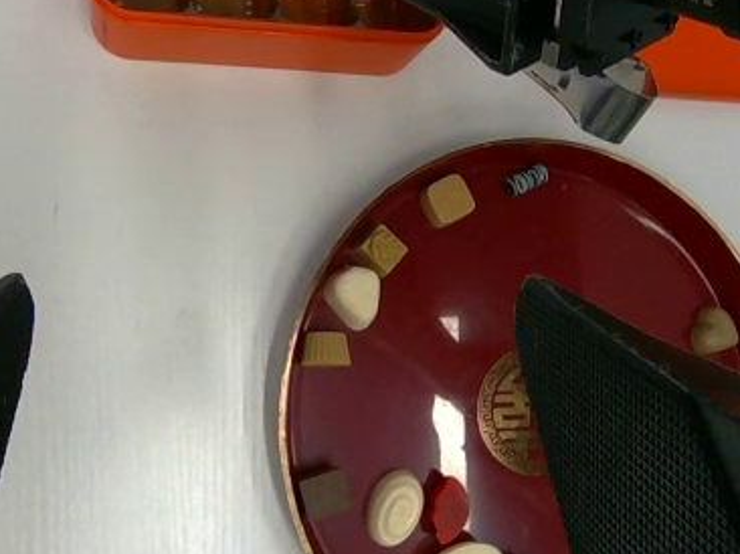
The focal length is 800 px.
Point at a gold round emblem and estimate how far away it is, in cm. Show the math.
Pixel: (506, 425)
Endpoints: (491, 366), (519, 472)
Apparent size = sqrt((519 - 491)**2 + (472 - 366)**2) = 110 px
Physical size ~ 5.9 cm
Distance = focal length * physical size / apparent size = 800 * 5.9 / 110 = 42.9 cm
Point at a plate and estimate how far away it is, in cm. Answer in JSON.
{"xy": [425, 401], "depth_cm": 42.8}
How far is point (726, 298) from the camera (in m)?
0.472
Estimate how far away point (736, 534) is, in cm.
7.9
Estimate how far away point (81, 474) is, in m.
0.389
